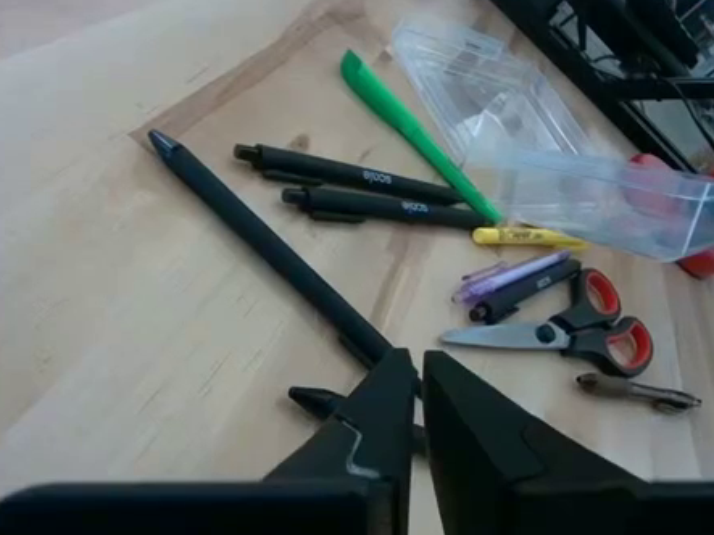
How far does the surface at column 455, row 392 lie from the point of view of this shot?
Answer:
around 8 cm
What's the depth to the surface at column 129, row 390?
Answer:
around 15 cm
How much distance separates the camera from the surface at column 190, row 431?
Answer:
around 15 cm
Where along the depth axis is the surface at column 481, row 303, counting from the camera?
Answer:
around 26 cm
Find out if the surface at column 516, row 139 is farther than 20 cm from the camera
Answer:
yes
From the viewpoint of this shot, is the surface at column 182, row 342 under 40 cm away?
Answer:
yes
